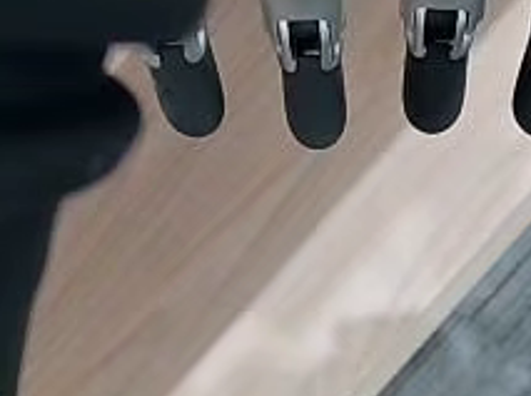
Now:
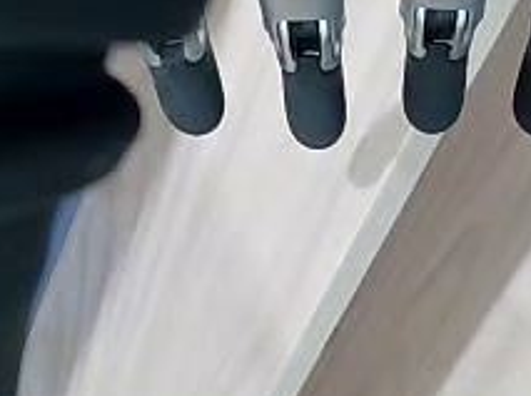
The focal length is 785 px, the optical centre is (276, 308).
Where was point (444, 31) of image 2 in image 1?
on the gripper
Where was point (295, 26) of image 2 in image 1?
on the gripper
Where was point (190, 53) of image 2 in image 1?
on the gripper
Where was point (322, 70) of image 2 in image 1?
on the gripper
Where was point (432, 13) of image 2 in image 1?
on the gripper
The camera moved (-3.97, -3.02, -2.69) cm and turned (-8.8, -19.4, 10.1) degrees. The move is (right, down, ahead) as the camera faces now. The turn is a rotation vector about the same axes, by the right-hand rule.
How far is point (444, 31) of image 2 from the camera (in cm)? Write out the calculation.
Same point in image 1: it moves with the camera, so can't triangulate
Depth by eye ≈ 15.6 cm
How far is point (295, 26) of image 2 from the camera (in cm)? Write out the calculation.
Same point in image 1: it moves with the camera, so can't triangulate
Depth by eye ≈ 14.6 cm
